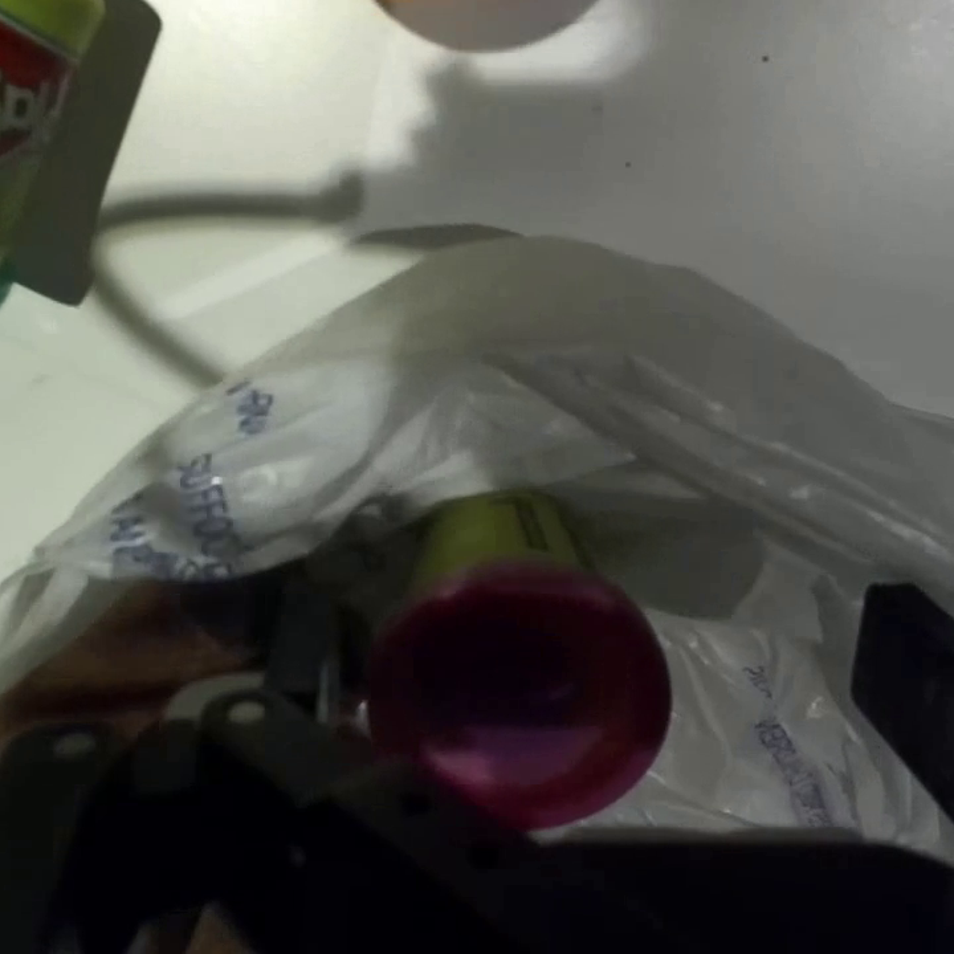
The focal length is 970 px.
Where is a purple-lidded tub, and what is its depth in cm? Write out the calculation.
Location: (520, 677)
Edges: (412, 591), (661, 744)
Span in pixels = sqrt((661 - 412)**2 + (744 - 591)**2) = 292 px
Actual span ~ 5.1 cm
Depth = focal length * actual span / span in pixels = 970 * 5.1 / 292 = 16.9 cm
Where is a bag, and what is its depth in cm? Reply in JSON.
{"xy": [730, 358], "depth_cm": 15.1}
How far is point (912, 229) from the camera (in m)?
0.185
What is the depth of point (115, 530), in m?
0.147
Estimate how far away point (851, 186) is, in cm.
18.2
